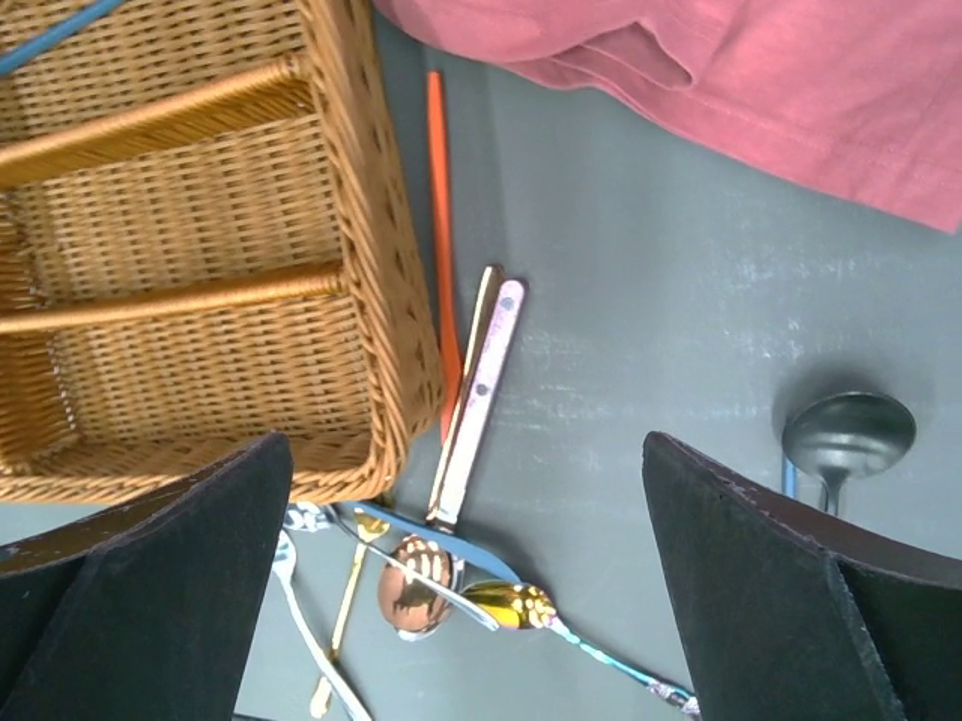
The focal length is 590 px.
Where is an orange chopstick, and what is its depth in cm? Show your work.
Pixel: (436, 93)
Edges: (437, 72), (452, 416)
Apparent span = sqrt((452 - 437)^2 + (416 - 72)^2) = 344 px
True span ≈ 17.0 cm
Depth = focal length * true span / apparent span = 590 * 17.0 / 344 = 29.2 cm
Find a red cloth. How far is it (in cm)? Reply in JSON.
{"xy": [833, 96], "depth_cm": 23.2}
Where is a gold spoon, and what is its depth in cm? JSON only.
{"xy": [372, 526], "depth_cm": 35.1}
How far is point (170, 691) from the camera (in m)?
0.090
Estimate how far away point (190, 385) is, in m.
0.360
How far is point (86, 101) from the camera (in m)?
0.334
